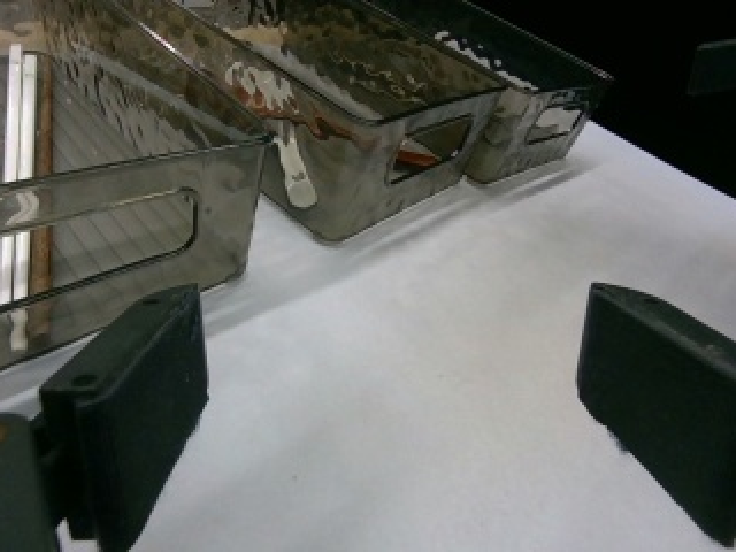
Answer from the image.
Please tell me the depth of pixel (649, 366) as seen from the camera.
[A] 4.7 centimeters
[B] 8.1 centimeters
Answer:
B
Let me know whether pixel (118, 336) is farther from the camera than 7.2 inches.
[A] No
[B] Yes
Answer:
A
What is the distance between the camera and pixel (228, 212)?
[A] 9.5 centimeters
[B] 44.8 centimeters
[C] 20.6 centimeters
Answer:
C
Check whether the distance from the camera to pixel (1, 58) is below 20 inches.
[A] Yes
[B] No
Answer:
A
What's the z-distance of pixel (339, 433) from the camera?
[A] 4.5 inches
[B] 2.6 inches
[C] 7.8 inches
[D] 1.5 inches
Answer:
C
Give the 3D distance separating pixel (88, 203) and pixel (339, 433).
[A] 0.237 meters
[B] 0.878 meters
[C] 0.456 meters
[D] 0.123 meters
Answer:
D
